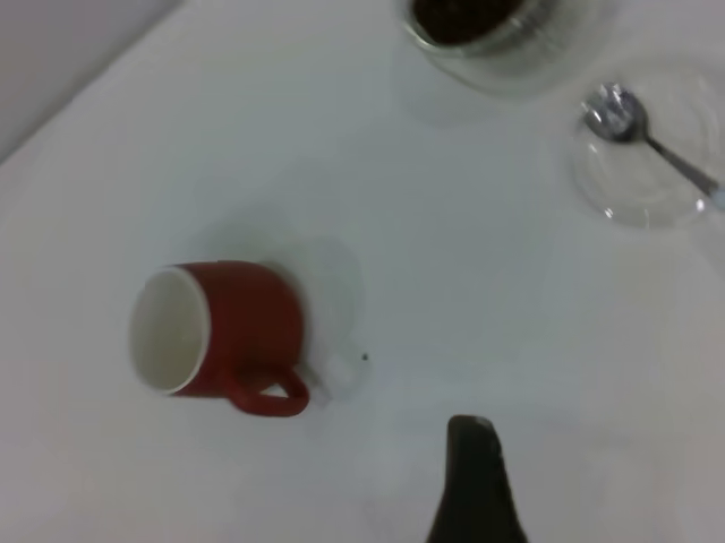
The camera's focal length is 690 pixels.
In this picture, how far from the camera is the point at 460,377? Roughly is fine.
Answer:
40 centimeters
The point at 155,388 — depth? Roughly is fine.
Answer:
43 centimeters
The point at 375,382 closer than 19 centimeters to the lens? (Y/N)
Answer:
N
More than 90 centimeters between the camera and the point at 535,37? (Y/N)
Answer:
N
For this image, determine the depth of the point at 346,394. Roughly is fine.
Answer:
45 centimeters
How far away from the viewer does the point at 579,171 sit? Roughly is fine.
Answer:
37 centimeters
